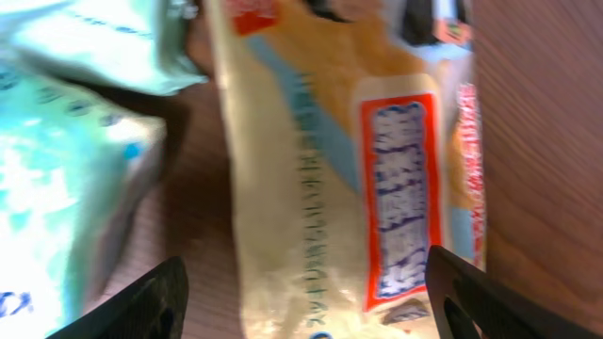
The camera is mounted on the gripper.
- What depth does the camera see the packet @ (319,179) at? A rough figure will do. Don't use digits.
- Ten centimetres.
